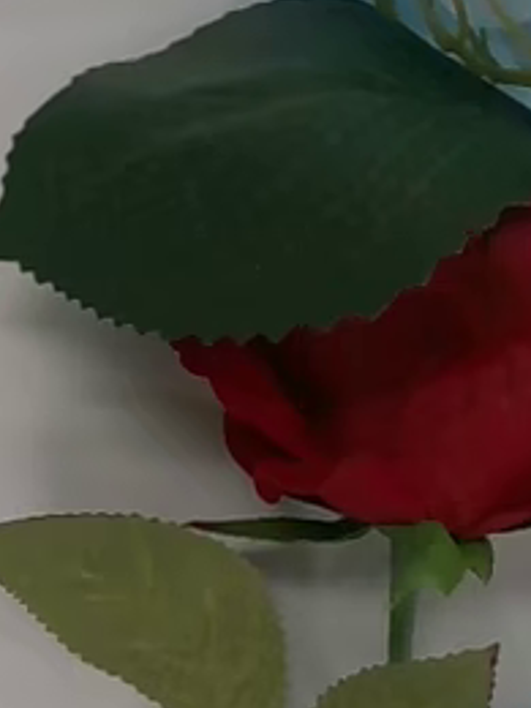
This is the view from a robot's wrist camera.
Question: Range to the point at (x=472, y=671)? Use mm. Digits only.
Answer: 188

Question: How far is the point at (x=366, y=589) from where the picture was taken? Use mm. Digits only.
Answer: 229

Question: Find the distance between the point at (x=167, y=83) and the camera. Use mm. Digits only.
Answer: 191

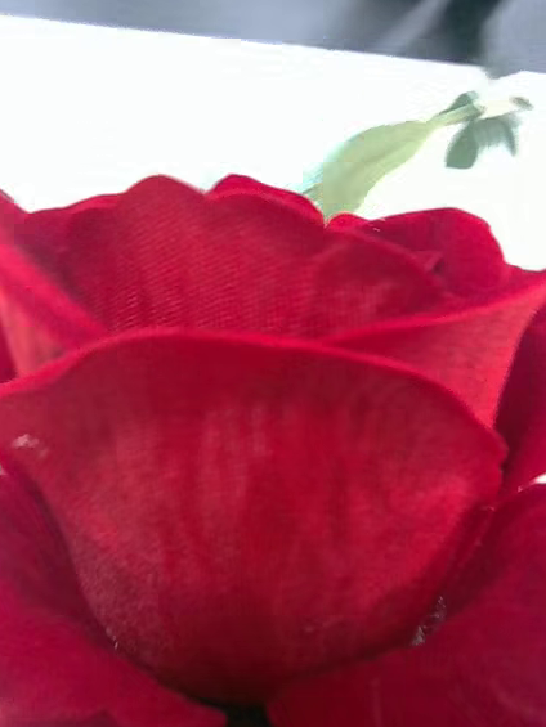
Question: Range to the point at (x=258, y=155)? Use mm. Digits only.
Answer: 385

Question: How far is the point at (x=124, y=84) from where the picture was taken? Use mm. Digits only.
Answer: 364

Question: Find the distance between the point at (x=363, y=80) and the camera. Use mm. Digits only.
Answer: 443

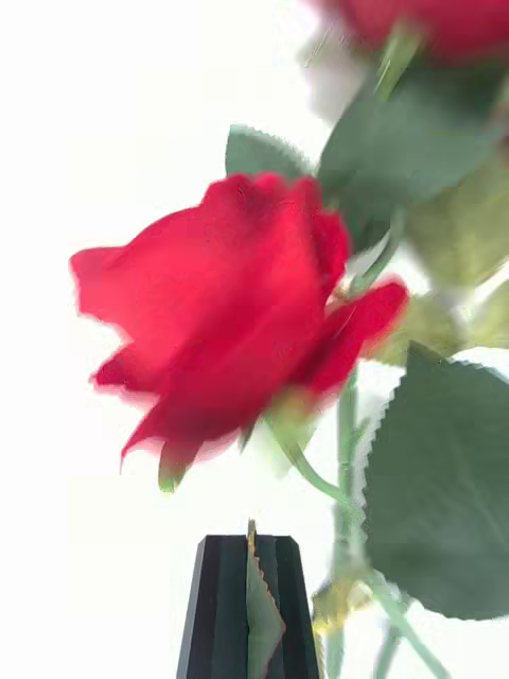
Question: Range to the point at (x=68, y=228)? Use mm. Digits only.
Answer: 157

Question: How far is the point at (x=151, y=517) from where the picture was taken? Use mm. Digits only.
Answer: 167

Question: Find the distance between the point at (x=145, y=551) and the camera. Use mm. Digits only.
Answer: 168

